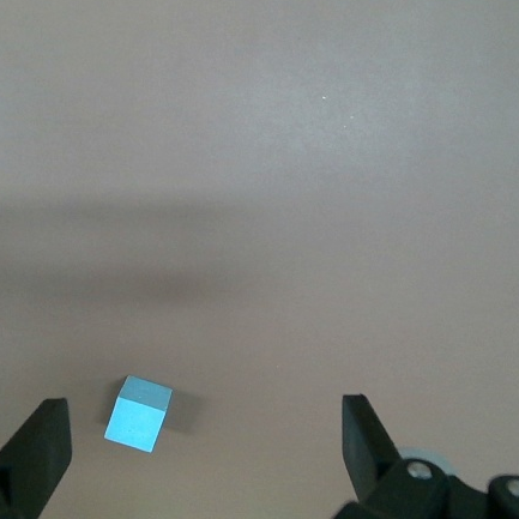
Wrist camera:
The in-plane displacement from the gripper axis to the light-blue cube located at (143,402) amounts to 0.10 metres to the left and 0.19 metres down.
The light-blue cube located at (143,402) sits 0.44 metres from the gripper's fingertips.
